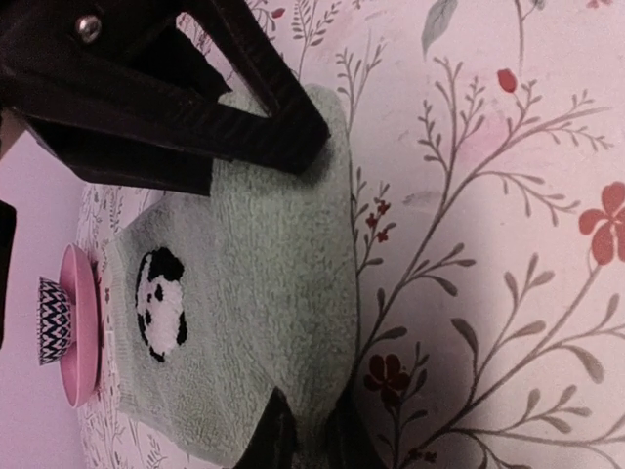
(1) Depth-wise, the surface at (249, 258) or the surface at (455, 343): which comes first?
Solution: The surface at (455, 343).
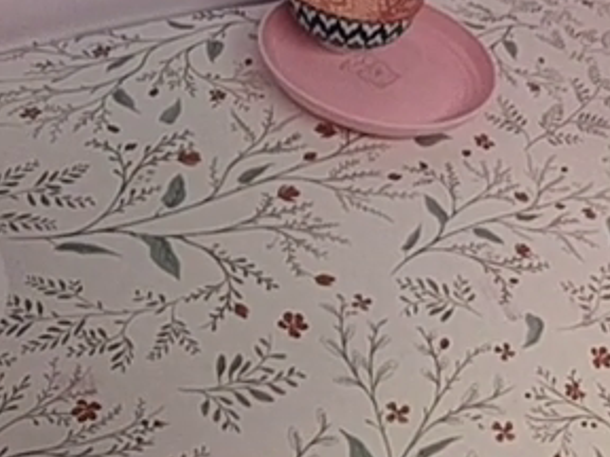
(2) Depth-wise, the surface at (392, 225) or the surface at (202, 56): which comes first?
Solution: The surface at (392, 225).
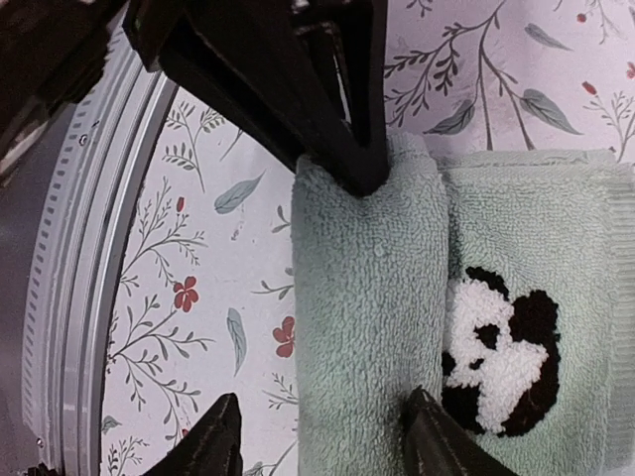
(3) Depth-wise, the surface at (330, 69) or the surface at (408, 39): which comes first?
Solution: The surface at (330, 69).
